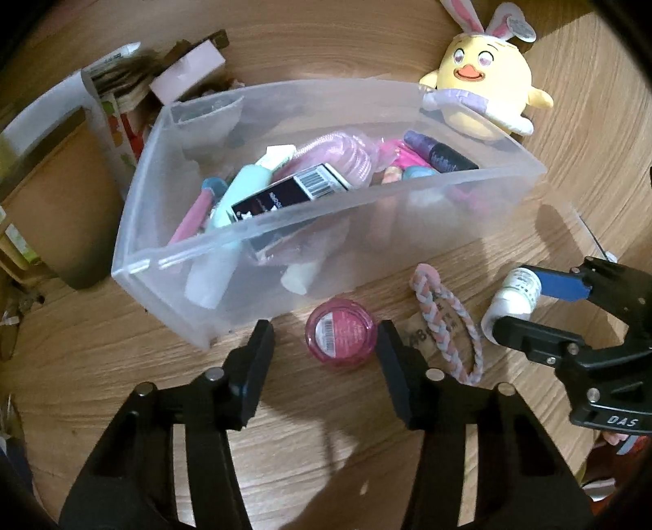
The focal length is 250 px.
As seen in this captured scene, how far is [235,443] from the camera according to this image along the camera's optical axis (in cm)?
9.2

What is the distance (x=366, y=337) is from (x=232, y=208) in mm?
86

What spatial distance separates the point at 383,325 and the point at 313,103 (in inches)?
7.41

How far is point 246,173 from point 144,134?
0.159 meters

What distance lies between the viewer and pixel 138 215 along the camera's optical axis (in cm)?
6.9

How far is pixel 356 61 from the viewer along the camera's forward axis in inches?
10.45

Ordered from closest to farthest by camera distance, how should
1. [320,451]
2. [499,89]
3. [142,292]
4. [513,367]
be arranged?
1. [142,292]
2. [320,451]
3. [513,367]
4. [499,89]

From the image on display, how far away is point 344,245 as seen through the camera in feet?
0.330

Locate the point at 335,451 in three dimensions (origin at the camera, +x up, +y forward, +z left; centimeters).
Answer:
(-8.8, 9.4, -0.5)

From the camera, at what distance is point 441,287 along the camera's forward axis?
0.138 meters

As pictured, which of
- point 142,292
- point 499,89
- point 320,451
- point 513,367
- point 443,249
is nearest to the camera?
point 142,292

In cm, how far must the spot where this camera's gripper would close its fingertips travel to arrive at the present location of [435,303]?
6.7

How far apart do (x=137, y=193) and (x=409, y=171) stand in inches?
7.36

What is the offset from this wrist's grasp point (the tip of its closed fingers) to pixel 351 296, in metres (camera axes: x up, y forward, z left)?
(0.016, 0.012, -0.015)

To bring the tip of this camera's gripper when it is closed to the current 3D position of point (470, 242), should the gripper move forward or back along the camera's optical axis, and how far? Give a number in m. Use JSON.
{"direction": "forward", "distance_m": 0.042}

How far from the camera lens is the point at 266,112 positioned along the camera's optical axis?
17.7cm

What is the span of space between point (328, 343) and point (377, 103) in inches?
8.75

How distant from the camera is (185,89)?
0.163 m

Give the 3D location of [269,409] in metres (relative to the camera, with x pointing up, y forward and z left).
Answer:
(-0.070, 0.104, 0.027)

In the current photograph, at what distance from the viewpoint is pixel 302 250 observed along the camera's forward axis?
9.1 cm

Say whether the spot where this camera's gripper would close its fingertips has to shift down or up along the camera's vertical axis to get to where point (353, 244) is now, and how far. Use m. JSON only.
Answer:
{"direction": "up", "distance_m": 0.043}

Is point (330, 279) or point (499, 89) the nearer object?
point (330, 279)

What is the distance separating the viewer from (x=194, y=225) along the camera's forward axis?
0.108 metres

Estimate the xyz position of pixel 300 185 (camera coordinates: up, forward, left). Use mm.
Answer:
(33, 103, 11)

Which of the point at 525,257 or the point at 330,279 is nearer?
the point at 330,279

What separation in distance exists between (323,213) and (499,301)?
11.3cm

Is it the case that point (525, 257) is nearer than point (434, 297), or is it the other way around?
point (434, 297)
